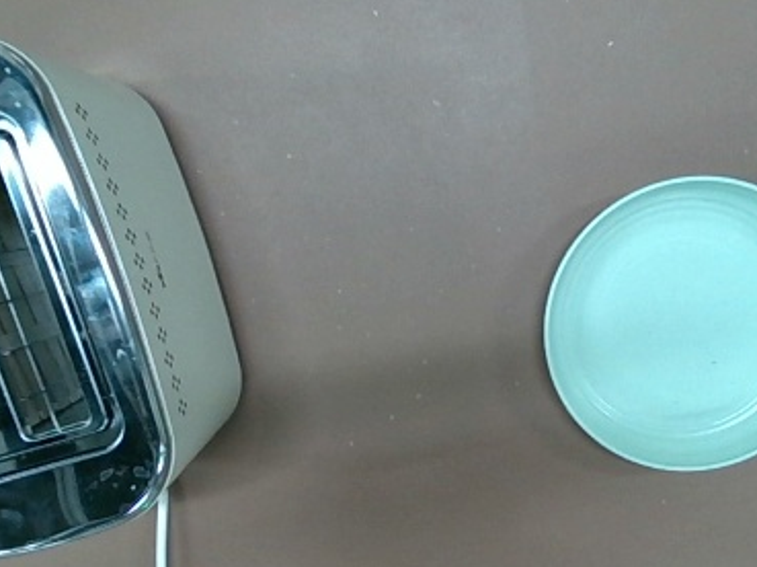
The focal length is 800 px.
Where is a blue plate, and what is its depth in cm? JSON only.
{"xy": [698, 303], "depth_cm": 54.4}
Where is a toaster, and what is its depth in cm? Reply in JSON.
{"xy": [31, 175], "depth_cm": 36.8}
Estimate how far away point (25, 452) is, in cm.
38.9
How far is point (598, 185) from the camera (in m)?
0.54
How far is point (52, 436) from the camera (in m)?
0.39
